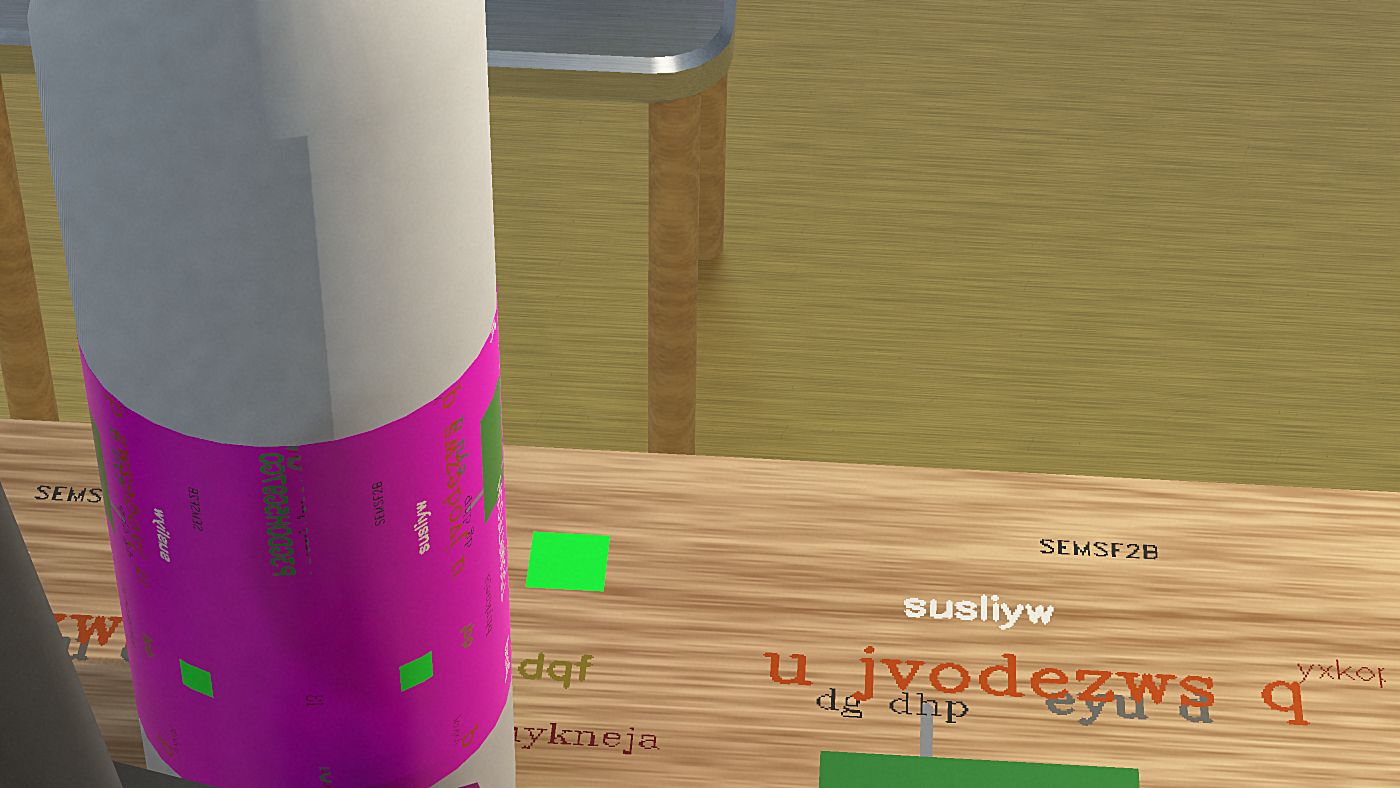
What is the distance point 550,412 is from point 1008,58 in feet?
1.73

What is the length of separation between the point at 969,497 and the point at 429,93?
11.50 inches

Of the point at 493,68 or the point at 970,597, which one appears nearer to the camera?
the point at 970,597

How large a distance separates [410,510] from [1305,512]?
0.949ft

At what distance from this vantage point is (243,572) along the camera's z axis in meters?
0.66

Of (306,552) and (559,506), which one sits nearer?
(306,552)

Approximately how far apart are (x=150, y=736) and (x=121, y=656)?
79 mm

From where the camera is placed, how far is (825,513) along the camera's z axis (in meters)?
0.84

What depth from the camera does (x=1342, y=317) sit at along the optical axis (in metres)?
2.22

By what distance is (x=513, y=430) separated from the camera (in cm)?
212.5

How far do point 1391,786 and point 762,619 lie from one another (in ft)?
0.53

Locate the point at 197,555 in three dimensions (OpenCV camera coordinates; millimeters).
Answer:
(-105, 34, 661)

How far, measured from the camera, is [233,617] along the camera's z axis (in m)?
0.67

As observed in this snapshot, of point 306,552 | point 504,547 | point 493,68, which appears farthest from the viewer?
point 493,68

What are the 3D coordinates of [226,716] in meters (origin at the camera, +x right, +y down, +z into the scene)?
(-0.104, 0.071, 0.694)

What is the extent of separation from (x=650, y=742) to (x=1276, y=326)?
1.49 metres

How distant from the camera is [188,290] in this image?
23.99 inches

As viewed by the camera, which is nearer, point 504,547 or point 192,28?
point 192,28

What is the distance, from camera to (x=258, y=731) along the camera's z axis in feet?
2.28

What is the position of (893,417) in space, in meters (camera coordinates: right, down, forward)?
(0.130, 0.016, 2.139)

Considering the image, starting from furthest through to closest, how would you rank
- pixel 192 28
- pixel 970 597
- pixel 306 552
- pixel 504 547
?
pixel 970 597 → pixel 504 547 → pixel 306 552 → pixel 192 28

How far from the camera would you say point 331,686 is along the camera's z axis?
2.246ft

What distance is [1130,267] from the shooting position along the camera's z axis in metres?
2.26
